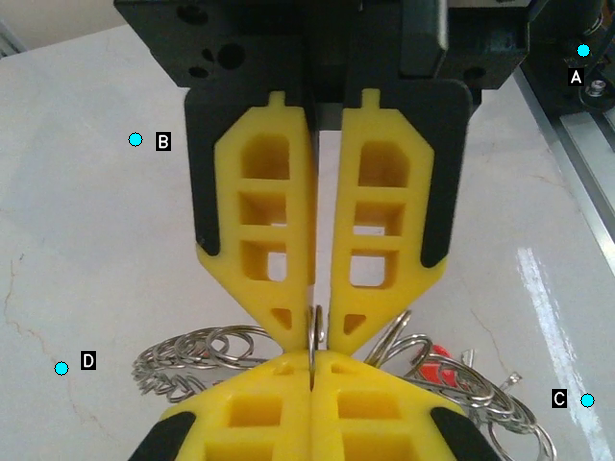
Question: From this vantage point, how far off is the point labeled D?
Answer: 28.6 cm

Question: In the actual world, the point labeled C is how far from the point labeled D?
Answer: 35.1 cm

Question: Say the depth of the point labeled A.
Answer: 31.0 cm

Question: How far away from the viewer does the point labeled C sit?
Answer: 20.3 cm

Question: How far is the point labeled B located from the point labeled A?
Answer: 43.7 cm

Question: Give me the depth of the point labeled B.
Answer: 41.7 cm

